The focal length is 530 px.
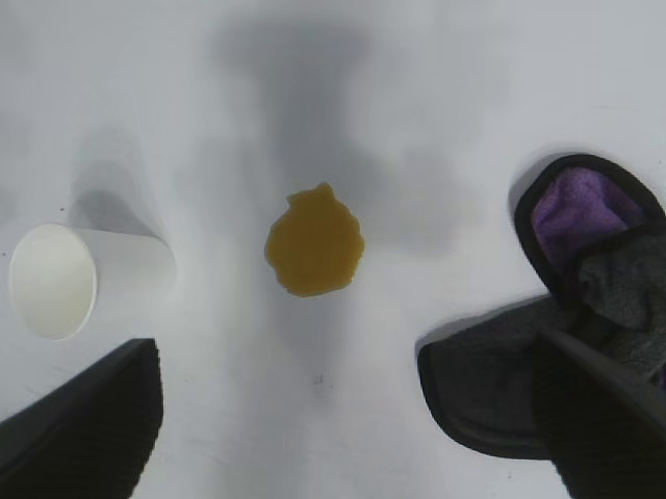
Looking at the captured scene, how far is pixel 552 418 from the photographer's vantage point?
3.96 inches

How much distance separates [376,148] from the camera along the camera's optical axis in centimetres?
31.7

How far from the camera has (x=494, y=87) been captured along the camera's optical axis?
0.294m

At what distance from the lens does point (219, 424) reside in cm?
34.7

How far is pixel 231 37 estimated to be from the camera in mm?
356

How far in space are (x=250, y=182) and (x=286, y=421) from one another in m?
0.153

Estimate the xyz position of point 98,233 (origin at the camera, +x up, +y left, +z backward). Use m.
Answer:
(0.003, 0.143, -0.323)

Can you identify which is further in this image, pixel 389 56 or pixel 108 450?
pixel 389 56

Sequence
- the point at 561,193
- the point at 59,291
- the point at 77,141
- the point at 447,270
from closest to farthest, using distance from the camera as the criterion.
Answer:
the point at 561,193 → the point at 447,270 → the point at 59,291 → the point at 77,141

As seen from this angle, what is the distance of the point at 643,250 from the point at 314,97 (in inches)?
7.92

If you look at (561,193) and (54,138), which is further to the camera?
(54,138)

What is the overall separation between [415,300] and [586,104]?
5.38 inches

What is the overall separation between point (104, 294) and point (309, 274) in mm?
117

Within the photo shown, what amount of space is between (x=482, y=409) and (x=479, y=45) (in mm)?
196

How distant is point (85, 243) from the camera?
0.985 feet

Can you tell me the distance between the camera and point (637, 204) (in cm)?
25.2

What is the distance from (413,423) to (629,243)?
15.0 cm

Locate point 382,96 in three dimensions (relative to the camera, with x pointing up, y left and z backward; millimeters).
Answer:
(84, -27, -317)

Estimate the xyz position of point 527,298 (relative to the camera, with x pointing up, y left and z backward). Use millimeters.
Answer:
(-32, -100, -282)

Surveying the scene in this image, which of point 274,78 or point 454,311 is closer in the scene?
point 454,311

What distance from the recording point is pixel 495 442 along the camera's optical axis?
0.903 ft

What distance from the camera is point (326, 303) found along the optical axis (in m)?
0.324

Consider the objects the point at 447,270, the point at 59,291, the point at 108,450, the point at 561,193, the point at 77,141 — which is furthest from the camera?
the point at 77,141
